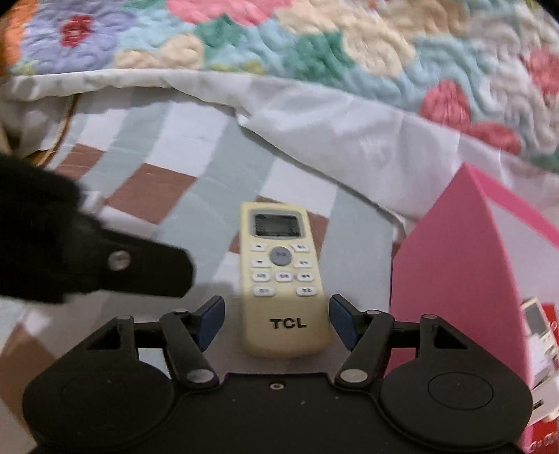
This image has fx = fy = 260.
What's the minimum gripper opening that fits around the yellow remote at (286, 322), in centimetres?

5.4 centimetres.

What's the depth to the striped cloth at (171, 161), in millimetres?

251 millimetres.

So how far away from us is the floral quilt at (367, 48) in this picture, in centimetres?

16.4 centimetres.

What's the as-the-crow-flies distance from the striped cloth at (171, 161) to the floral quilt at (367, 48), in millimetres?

221 millimetres.

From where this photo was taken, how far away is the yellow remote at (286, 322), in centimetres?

15.4 centimetres.

